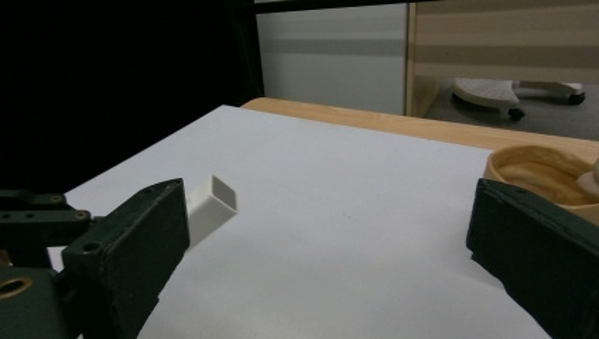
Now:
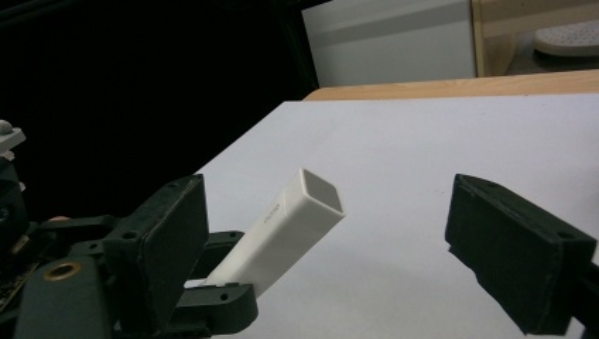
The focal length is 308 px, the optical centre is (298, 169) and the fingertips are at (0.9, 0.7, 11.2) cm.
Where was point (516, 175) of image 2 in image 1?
[405, 208]
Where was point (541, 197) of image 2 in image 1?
[421, 229]
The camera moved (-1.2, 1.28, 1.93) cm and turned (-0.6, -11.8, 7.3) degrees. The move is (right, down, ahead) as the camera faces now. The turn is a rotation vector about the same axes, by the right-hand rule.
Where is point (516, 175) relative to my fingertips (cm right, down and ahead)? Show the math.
In image 1: (405, 208)
Lens distortion: small
Without the rotation = (405, 208) rotated by (0.6, 11.8, -7.3) degrees = (487, 189)
Parallax in x = 487 − 516 = -29 px
Pixels from centre = 487 − 298 = 189 px
Depth = (focal length × move right − pixels from centre × move ahead) / parallax = (308 × (-1.2) − 189 × 1.93) / (-29) = (-369.6 − 364.77) / (-29) = -734.37 / (-29) = 25.3 cm
Right of the camera = (x − centre x) × depth / focal length = (516 − 298) × 25.3 / 308 = 17.9 cm
Down from the camera = (y − centre y) × depth / focal length = (175 − 169) × 25.3 / 308 = 0.5 cm
Offset = (right, down, depth) − fingertips = (17.9, 0.5, 25.3) − (0.9, 0.7, 11.2) = (17.0, -0.2, 14.1) cm
If I closed now, would that point be between the fingertips? no
